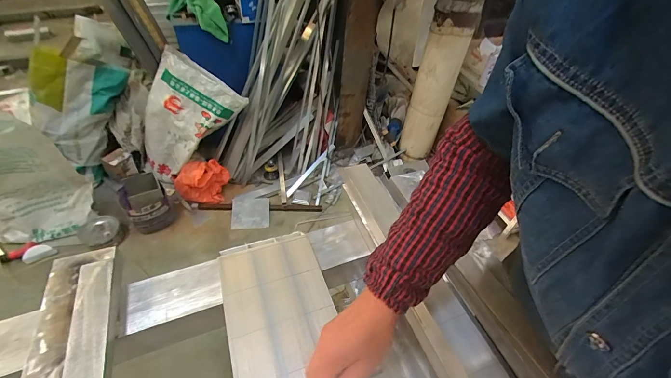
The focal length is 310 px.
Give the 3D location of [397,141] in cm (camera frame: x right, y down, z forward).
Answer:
(37.7, -29.2, 189.5)

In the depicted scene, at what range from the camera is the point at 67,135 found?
4.881ft

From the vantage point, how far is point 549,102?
24.6 centimetres

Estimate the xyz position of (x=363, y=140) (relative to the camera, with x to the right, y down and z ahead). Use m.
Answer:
(0.179, -0.312, 2.004)

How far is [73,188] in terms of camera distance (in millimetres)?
1424

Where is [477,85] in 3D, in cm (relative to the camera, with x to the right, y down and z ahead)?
(75.1, -55.0, 164.7)

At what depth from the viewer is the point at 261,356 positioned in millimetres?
479

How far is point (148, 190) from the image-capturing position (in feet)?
4.709

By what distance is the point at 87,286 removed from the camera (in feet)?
1.727

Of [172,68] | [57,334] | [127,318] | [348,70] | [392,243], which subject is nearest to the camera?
[392,243]

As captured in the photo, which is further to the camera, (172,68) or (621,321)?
(172,68)

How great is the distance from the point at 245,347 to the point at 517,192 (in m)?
0.441

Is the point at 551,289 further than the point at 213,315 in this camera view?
No

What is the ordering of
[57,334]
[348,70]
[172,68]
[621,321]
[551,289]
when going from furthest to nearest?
1. [348,70]
2. [172,68]
3. [57,334]
4. [551,289]
5. [621,321]

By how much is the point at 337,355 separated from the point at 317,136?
1.592m

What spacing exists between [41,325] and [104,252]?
0.137 metres

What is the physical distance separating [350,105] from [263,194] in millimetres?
712

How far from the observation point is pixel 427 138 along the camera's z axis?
1798 mm

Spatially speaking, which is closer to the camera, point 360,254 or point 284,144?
point 360,254

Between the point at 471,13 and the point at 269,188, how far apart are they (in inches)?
50.74

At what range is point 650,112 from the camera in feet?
0.627

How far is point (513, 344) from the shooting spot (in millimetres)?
520

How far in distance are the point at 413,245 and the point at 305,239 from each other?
28.9 centimetres
